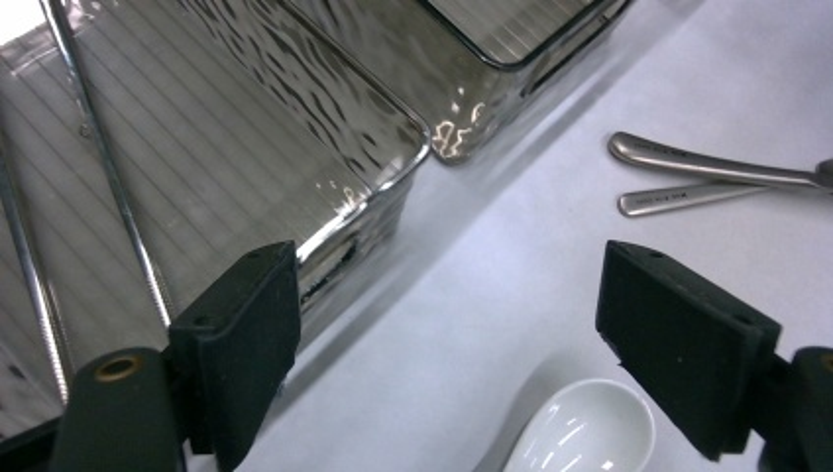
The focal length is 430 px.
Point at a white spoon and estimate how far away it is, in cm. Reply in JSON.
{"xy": [588, 433], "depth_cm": 18.6}
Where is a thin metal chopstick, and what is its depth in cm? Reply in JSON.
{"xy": [136, 242], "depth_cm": 17.9}
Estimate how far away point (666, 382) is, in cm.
8.0
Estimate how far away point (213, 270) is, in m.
0.182
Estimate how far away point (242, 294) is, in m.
0.073
